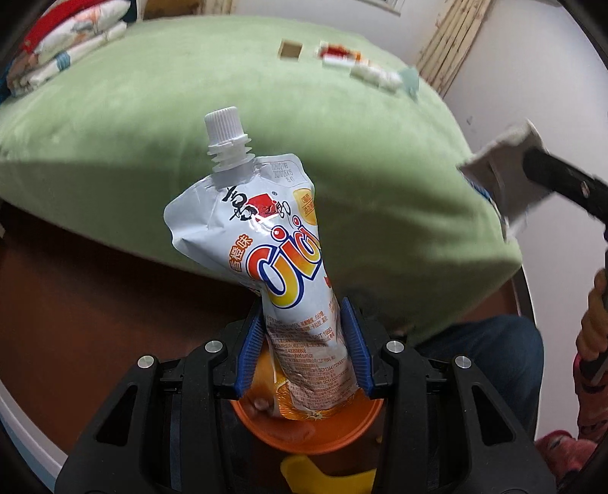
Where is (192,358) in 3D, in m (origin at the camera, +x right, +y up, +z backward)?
(-0.038, -0.038, -0.066)

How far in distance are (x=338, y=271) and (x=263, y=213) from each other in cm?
22.3

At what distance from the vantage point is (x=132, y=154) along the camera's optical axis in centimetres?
17.7

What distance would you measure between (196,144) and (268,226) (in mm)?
149

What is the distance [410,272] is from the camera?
0.279 meters

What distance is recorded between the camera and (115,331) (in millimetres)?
466

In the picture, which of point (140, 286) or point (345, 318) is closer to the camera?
point (345, 318)

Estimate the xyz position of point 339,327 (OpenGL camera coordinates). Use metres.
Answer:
(0.016, -0.037, -0.103)

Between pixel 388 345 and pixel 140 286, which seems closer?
pixel 388 345

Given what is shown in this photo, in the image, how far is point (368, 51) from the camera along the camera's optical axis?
0.603 meters

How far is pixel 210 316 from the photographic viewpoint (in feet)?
1.839

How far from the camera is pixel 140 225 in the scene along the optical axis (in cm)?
26.9

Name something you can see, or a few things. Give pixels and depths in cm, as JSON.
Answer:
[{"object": "white drink pouch", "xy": [266, 236], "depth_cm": 9.0}, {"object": "orange bin", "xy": [341, 429], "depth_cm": 29.1}, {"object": "bed", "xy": [152, 125], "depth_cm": 17.0}]

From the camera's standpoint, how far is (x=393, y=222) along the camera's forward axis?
22.9 cm

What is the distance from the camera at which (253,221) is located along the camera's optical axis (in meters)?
0.091

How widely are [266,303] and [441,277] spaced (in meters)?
0.278

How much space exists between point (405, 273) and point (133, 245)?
429mm

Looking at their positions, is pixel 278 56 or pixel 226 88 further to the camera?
pixel 278 56
